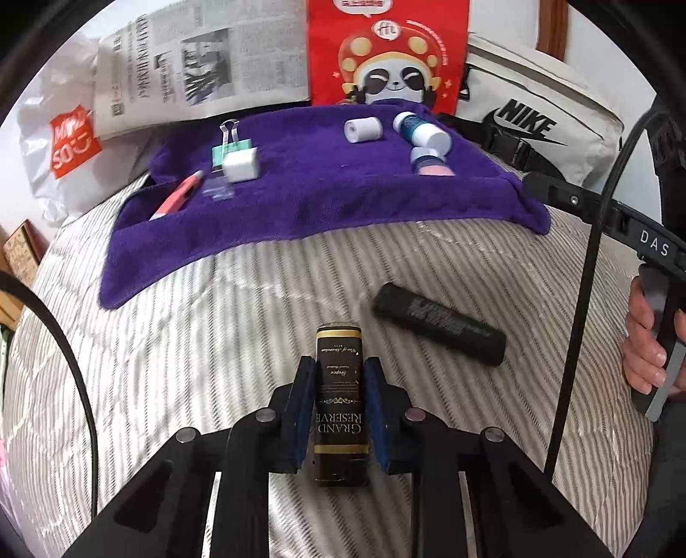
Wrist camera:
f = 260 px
the purple towel located at x=326, y=189 camera range	0.153 meters
farther object (the white roll located at x=362, y=128 | the white charger located at x=241, y=164)	the white roll
the green binder clip located at x=226, y=146 distance from lens	0.230 meters
nearest to cam (the pink pen located at x=178, y=194|the black tube located at x=437, y=323)	the black tube
closer: the blue-and-white bottle located at x=422, y=129 or pixel x=183, y=295	pixel x=183, y=295
closest to lens, pixel x=256, y=450 or pixel x=301, y=297	pixel x=256, y=450
